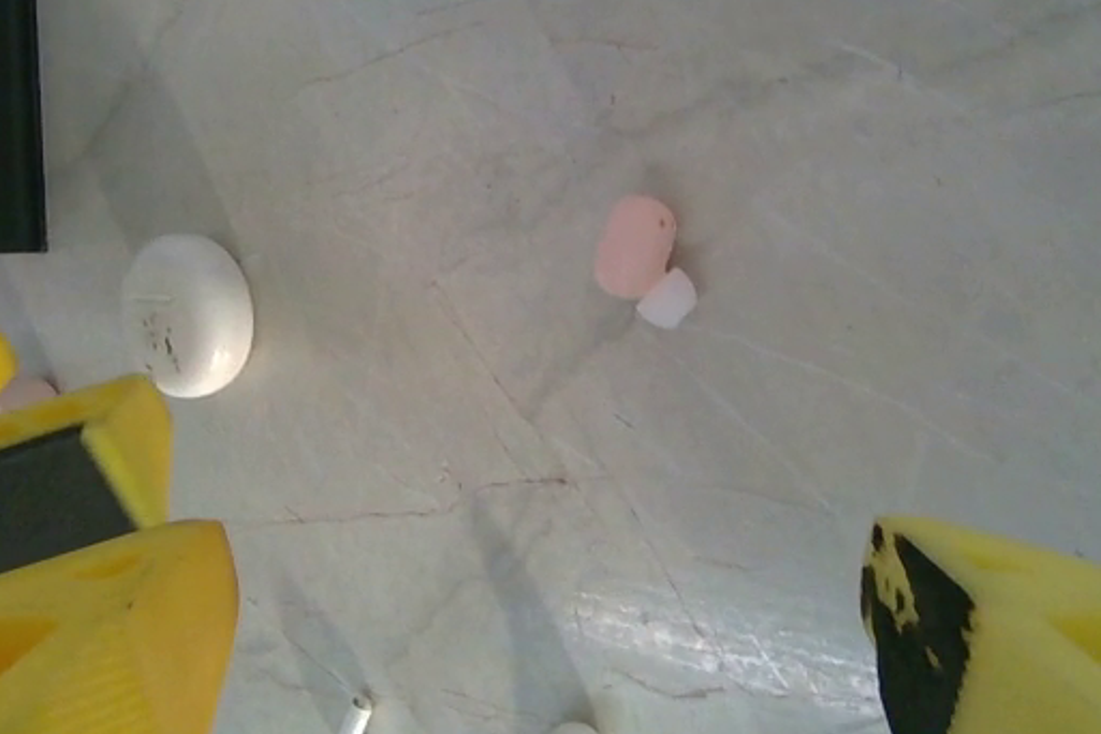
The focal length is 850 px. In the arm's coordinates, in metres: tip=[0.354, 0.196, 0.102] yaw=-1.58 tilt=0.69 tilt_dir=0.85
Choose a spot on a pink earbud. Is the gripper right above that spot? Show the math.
Pink earbud: at (634, 245)
Spot straight below the gripper: (783, 405)
Gap right in the image ~ -0.027 m
Gap up in the image ~ 0.033 m
Image right, in the arm's axes = (cos(yaw), sin(yaw)) = (cos(-1.58), sin(-1.58)) = (-0.009, -1.000)
Image up, in the arm's axes = (-sin(yaw), cos(yaw)) = (1.000, -0.009)
Move = gap right * image right + gap up * image up = -0.027 * (-0.009, -1.000) + 0.033 * (1.000, -0.009) = (0.033, 0.027) m
Goal = tip + move = (0.354, 0.196) + (0.033, 0.027) = (0.387, 0.223) m
Length of the move = sqrt(0.033**2 + 0.027**2) = 0.043 m
Lined up (within 0.02 m)? 0.043 >= 0.02, so no
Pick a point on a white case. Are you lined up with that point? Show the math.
White case: at (189, 314)
Spot straight below the gripper: (783, 405)
Gap right in the image ~ -0.164 m
Gap up in the image ~ 0.012 m
Image right, in the arm's axes = (cos(yaw), sin(yaw)) = (cos(-1.58), sin(-1.58)) = (-0.009, -1.000)
Image up, in the arm's axes = (-sin(yaw), cos(yaw)) = (1.000, -0.009)
Move = gap right * image right + gap up * image up = -0.164 * (-0.009, -1.000) + 0.012 * (1.000, -0.009) = (0.013, 0.164) m
Goal = tip + move = (0.354, 0.196) + (0.013, 0.164) = (0.367, 0.360) m
Length of the move = sqrt(0.013**2 + 0.164**2) = 0.165 m
Lined up (within 0.02 m)? 0.165 >= 0.02, so no
